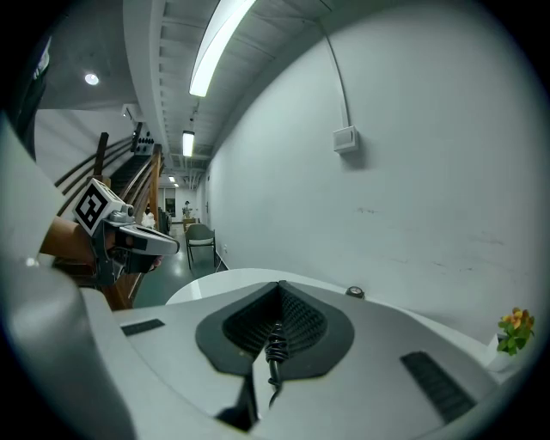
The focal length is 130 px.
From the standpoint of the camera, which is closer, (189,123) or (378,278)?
(378,278)

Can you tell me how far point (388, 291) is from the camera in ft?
1.06

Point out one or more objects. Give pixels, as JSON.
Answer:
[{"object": "cord", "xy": [275, 348]}]

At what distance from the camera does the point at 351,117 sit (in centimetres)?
39.6

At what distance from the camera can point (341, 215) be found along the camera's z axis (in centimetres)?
47.5

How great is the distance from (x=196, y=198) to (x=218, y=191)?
2713 millimetres

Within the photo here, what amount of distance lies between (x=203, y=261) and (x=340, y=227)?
8.260 feet

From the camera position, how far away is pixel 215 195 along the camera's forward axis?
7.756ft

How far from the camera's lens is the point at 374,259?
374mm

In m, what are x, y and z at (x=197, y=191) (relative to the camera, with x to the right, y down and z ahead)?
(-2.767, -0.962, 4.095)

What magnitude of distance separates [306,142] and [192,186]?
4475mm

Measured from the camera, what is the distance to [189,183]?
377.4 centimetres

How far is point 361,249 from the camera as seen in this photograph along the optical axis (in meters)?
0.41

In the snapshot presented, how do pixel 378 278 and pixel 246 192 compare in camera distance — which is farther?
pixel 246 192

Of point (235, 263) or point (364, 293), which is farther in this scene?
point (235, 263)

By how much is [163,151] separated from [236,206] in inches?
110.81

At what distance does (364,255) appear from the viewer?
402mm

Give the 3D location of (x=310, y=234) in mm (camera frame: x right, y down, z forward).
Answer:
(164, 74, 604)
